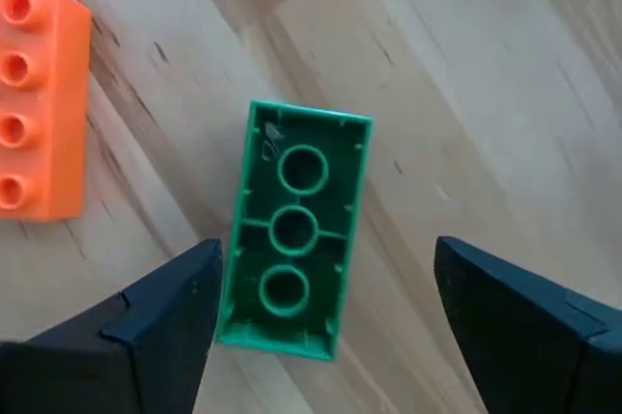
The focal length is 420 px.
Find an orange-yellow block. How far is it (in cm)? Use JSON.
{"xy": [14, 54], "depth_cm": 10.8}
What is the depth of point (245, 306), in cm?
11.5
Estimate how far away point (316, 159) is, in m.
0.112
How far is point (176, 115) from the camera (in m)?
0.134
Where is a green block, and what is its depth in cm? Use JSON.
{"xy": [306, 142], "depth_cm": 11.3}
